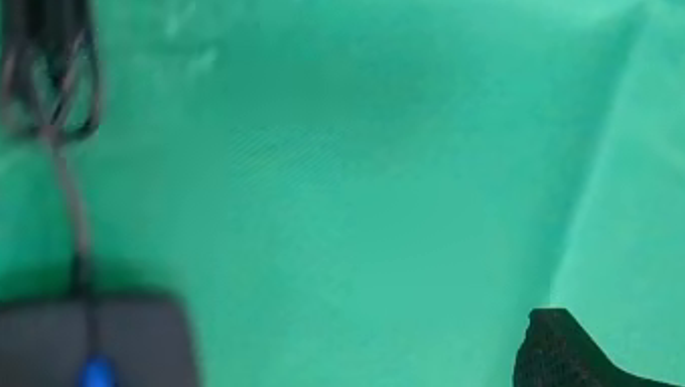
Operator: From where the camera sits, does pixel (341, 269) lie nearer than pixel (101, 315)? Yes or no?
Robot: no
Operator: Estimate the distance from the camera to pixel (196, 242). A rough figure will do.
Robot: approx. 20 centimetres
Operator: Can you tell me whether pixel (1, 329) or pixel (466, 5) is closer to the camera?
Robot: pixel (1, 329)
Operator: What's the z-distance of pixel (260, 19) from the camera? A rough figure will do.
Robot: approx. 19 centimetres
Operator: What's the camera's distance to pixel (79, 170)? A rough figure will do.
Robot: approx. 18 centimetres
Operator: what's the real distance pixel (79, 170) to pixel (341, 269)
A rough figure will do.
Robot: approx. 7 centimetres
